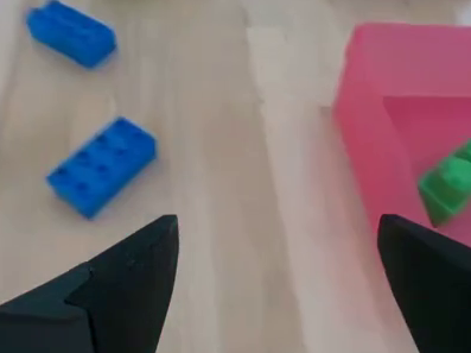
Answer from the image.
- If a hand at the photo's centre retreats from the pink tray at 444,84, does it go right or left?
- Left
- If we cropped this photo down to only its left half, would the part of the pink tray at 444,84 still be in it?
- No
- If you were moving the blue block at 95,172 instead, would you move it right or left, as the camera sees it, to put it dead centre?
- Right
